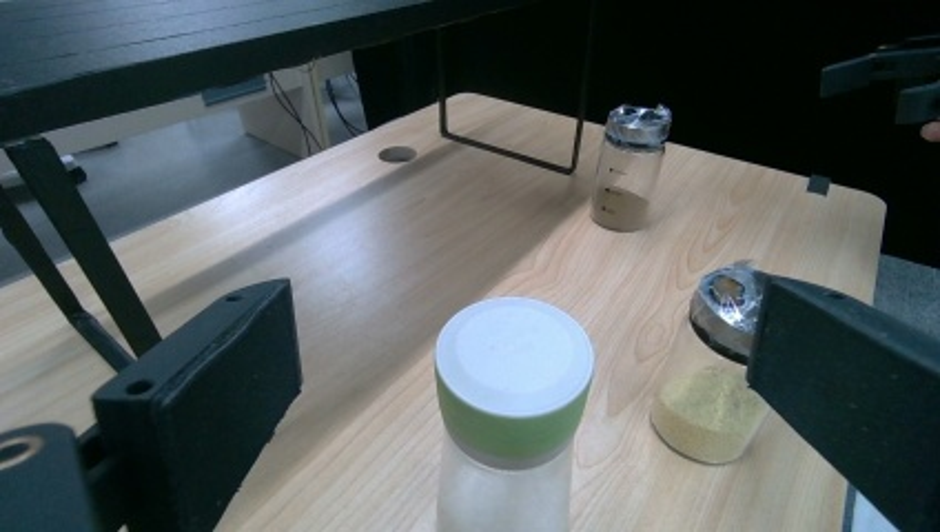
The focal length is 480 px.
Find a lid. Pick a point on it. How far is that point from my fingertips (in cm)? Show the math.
Where the fingertips would meet: at (511, 299), depth ~ 11.4 cm
Lid: at (513, 355), depth ~ 19.8 cm
Ahead = object depth - fingertip depth = 19.8 - 11.4 = 8.4 cm
Right of the fingertips ~ 0.8 cm
Down from the fingertips ~ 2.9 cm
Total distance = sqrt(ahead**2 + right**2 + down**2) = sqrt(8.4**2 + 0.8**2 + 2.9**2) = 8.9 cm
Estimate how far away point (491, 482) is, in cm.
20.9
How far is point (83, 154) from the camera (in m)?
2.135
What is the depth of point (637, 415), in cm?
35.4
